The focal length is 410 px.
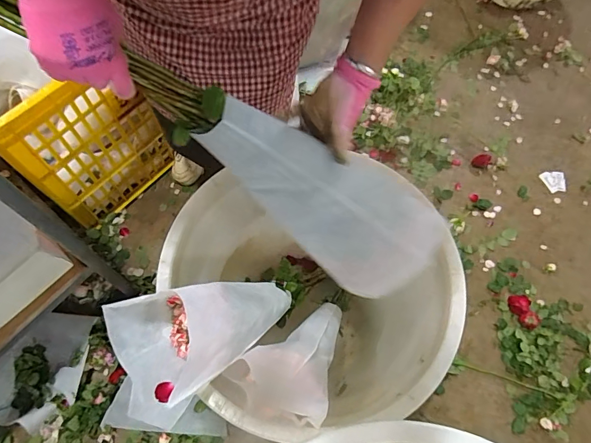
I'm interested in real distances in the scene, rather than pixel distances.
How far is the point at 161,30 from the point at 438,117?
1.08 metres

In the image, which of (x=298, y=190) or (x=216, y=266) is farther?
(x=216, y=266)

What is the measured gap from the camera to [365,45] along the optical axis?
49.9 cm

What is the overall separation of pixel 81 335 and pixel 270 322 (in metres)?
0.56

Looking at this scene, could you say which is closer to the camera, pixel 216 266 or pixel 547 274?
pixel 216 266

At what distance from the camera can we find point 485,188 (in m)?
1.32

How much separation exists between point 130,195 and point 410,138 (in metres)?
0.92

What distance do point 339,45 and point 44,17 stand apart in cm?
125.4

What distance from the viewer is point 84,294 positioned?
1.12m

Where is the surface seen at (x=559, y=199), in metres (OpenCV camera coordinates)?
(0.794, -0.067, 1.301)

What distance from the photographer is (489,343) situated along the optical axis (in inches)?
44.61

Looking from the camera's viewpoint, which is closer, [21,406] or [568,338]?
[21,406]

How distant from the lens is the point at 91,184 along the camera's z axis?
111.0cm

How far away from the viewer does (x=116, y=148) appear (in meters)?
1.12

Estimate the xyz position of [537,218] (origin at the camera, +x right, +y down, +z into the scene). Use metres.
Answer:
(0.708, -0.009, 1.266)

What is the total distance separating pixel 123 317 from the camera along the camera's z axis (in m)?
0.68

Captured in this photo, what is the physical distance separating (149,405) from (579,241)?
1.23 meters

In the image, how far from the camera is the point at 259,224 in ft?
3.53

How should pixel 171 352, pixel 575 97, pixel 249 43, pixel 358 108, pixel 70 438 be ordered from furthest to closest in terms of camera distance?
1. pixel 575 97
2. pixel 70 438
3. pixel 171 352
4. pixel 249 43
5. pixel 358 108

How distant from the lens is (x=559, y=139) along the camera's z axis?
1.40m

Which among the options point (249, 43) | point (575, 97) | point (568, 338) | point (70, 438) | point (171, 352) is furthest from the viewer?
point (575, 97)

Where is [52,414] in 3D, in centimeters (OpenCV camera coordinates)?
(-61.3, 48.6, 100.5)

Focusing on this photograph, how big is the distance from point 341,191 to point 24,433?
39.96 inches
